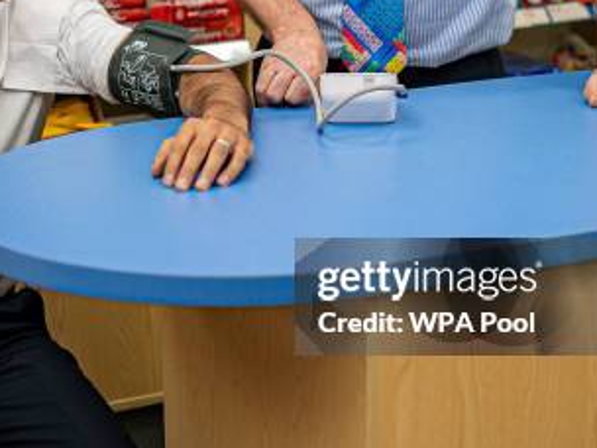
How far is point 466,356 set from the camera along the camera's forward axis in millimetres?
2138

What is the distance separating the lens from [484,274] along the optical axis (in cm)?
201

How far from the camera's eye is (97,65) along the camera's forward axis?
2.71 metres

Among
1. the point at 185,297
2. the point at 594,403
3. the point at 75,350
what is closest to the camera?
the point at 185,297

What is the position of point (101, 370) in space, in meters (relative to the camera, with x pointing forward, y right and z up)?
(4.05, -0.48, -0.36)

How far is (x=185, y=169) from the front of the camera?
2.22 metres

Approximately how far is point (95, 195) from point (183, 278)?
359 mm

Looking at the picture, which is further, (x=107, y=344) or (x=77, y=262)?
(x=107, y=344)

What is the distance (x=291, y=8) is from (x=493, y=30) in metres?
0.45

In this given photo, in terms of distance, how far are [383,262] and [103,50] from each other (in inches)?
36.5

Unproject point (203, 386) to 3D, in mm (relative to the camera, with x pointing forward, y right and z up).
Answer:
(2413, -138, -234)

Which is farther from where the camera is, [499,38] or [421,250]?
[499,38]

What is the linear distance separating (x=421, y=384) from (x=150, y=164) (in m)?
0.51

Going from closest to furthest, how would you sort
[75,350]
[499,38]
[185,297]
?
[185,297] < [499,38] < [75,350]

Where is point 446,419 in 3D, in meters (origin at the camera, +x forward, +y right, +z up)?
(2.13, 0.19, -0.25)

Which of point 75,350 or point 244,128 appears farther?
point 75,350

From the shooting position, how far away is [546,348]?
219cm

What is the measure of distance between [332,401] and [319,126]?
509 mm

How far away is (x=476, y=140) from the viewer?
7.98 ft

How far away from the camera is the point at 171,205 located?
2.14 metres

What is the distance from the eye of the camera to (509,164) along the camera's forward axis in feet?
7.56

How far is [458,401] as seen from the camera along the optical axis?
2.14 metres

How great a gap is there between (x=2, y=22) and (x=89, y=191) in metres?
0.65
